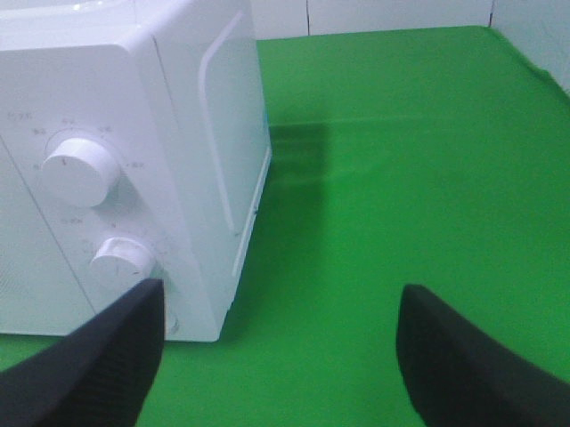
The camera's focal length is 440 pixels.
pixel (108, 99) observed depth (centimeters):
23
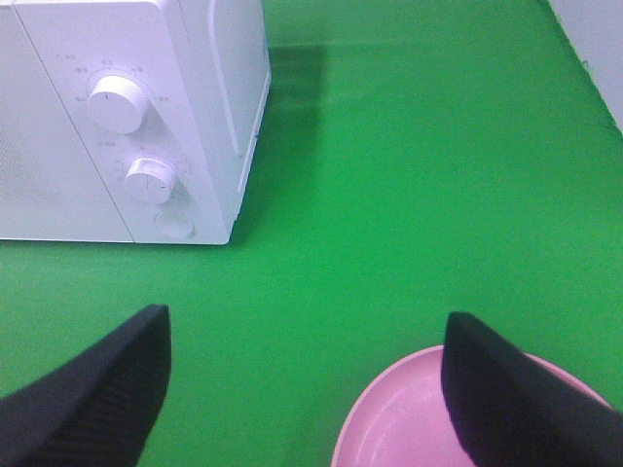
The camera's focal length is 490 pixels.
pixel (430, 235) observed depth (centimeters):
47
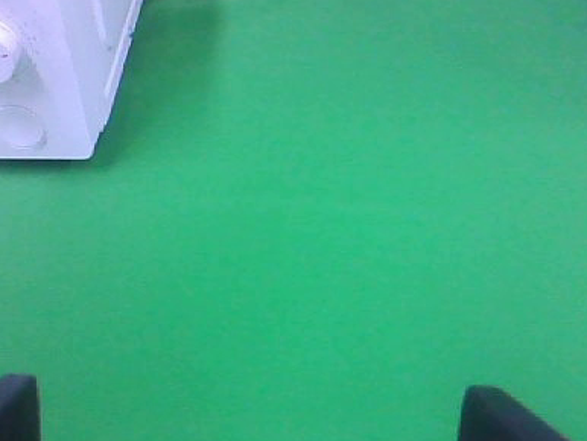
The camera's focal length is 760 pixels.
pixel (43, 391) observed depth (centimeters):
40
